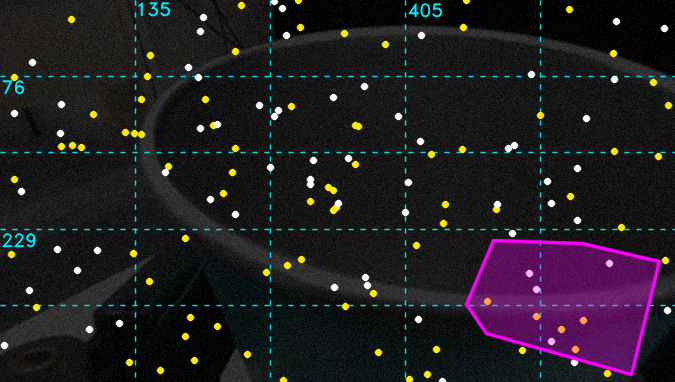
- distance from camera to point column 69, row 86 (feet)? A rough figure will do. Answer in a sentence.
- The range from the camera to point column 69, row 86 is 4 feet.
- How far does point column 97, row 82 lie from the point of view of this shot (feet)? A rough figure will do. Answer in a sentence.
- In this image, the depth of point column 97, row 82 is roughly 5 feet.
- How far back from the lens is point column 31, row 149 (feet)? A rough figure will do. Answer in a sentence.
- In camera coordinates, point column 31, row 149 has a depth of 6 feet.
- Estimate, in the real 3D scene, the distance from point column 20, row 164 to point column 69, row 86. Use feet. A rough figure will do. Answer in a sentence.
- In the real scene, point column 20, row 164 and point column 69, row 86 are separated by 2 feet, point to point.
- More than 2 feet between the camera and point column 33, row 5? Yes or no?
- Yes
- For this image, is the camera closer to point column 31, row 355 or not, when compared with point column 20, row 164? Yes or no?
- Yes
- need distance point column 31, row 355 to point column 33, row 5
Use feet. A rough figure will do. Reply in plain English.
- Straight-line distance, point column 31, row 355 to point column 33, row 5: 5 feet.
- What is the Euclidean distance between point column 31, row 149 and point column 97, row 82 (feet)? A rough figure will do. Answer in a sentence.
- From point column 31, row 149 to point column 97, row 82 it is 2 feet.
